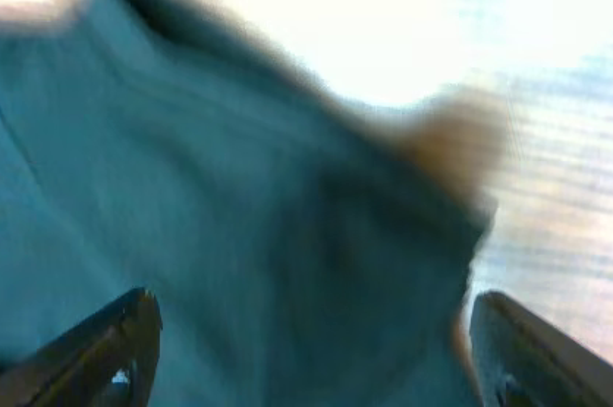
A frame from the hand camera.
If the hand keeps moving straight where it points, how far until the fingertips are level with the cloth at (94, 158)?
Looks like 8.6 cm.

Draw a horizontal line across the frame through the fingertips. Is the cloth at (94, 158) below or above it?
The cloth at (94, 158) appears above the fingertips in the frame.

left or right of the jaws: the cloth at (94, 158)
Left, as far as I can tell.

